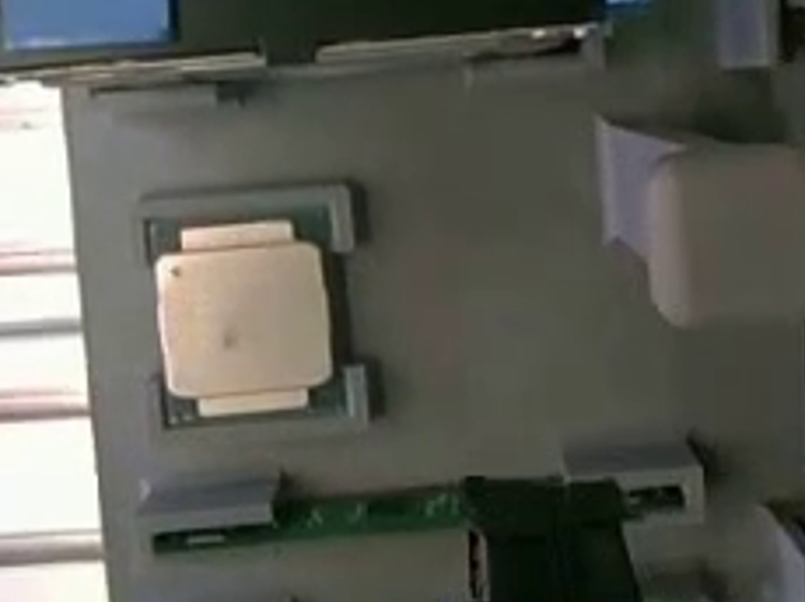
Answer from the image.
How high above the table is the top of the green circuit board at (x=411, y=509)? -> Around 1 in
